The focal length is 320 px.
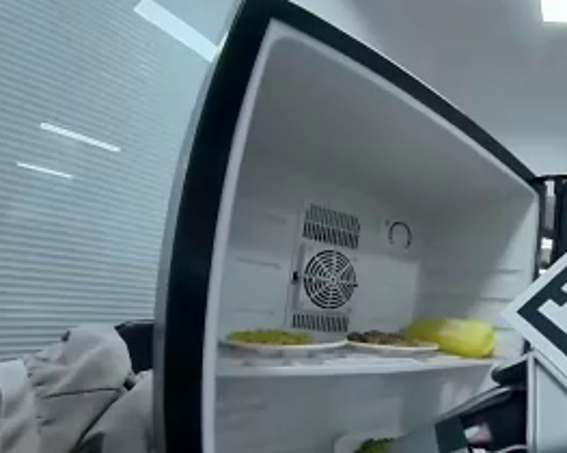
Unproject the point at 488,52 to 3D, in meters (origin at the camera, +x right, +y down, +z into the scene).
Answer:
(1.791, -1.822, 2.719)

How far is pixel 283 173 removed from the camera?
437 mm

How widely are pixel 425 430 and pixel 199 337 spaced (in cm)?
14.0

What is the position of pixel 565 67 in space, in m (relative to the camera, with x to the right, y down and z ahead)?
(2.267, -1.609, 2.161)

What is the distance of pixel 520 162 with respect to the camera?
337 mm

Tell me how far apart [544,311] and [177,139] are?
4.615 ft

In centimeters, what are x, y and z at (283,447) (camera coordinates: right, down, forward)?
(-1.8, 29.0, 38.4)

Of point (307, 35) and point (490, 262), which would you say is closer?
point (307, 35)

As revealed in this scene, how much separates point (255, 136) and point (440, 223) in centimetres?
31.2

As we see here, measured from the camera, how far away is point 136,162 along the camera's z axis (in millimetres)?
1252

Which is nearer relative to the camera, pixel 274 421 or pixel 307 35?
pixel 307 35

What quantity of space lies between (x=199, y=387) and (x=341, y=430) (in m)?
0.340

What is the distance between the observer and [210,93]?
0.689 feet

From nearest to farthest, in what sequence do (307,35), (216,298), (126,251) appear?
1. (216,298)
2. (307,35)
3. (126,251)

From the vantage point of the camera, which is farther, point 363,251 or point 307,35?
point 363,251

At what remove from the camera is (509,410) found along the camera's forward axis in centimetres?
11.3

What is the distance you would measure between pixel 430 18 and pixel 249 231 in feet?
10.638

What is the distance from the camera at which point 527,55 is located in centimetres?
245.8

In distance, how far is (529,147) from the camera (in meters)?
2.308

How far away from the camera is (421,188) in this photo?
42.8 centimetres

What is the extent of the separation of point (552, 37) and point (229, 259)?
11.587ft

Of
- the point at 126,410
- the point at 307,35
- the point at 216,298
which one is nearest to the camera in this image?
the point at 216,298

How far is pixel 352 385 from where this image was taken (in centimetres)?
44.2
